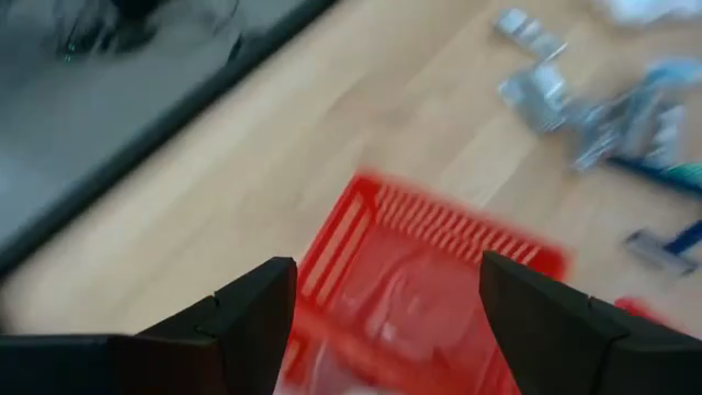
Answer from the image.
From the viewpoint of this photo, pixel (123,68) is 176.6cm away.
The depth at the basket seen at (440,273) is 28.2cm.
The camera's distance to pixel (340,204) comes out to 25.8cm.
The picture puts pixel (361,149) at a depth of 35.0cm.
